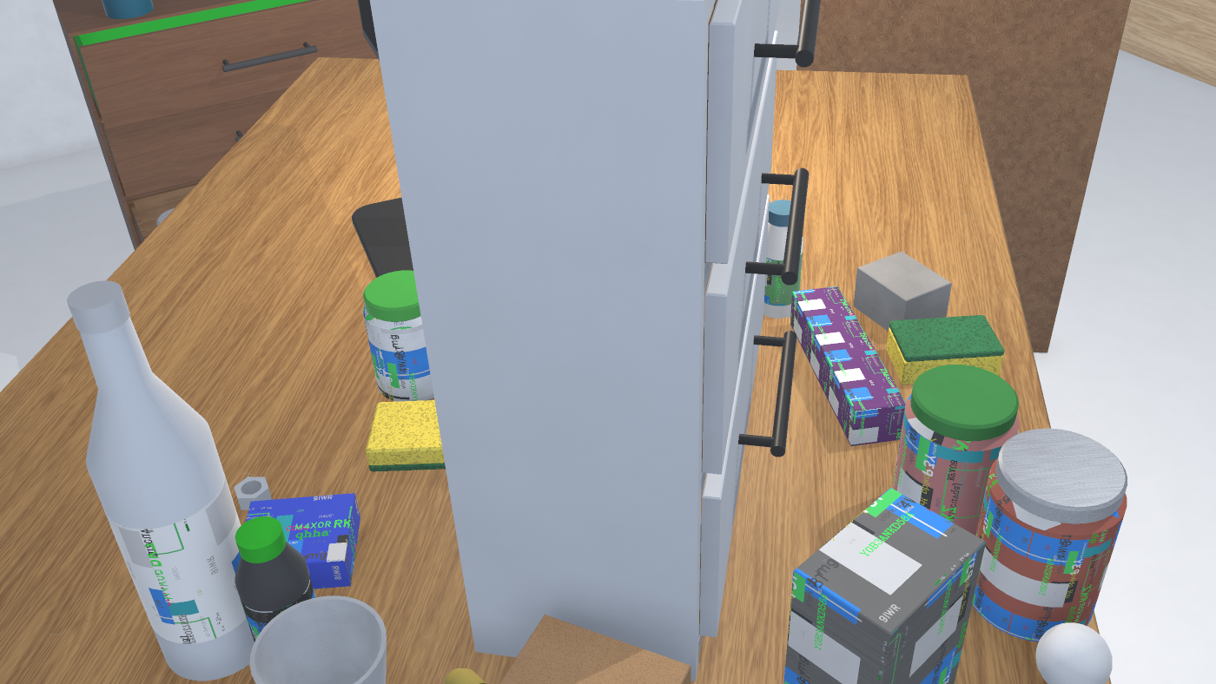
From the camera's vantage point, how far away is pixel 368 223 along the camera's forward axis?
130.0 centimetres

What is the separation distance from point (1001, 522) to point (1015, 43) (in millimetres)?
1346

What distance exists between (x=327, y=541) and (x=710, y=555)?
1.004ft

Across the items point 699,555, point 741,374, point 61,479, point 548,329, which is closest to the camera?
point 548,329

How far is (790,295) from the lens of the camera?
1.121m

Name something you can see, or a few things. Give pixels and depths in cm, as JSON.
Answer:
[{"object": "sponge", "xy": [942, 345], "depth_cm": 103.2}, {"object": "ball", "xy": [1073, 655], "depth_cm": 73.8}]

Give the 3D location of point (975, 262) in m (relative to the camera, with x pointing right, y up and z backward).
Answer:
(0.390, 0.084, -1.204)

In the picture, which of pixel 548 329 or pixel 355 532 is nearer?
pixel 548 329

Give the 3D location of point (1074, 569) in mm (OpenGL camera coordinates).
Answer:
(308, -151, -750)

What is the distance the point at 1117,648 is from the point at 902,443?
101.7 cm

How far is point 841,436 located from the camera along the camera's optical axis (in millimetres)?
986

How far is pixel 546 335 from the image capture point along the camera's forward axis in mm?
632

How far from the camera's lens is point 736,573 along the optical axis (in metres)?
0.863

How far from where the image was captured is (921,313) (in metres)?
1.090

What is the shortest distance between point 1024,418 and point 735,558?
31.0 cm

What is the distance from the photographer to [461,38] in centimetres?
53.7

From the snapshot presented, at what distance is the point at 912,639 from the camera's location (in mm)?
654

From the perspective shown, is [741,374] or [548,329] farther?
[741,374]
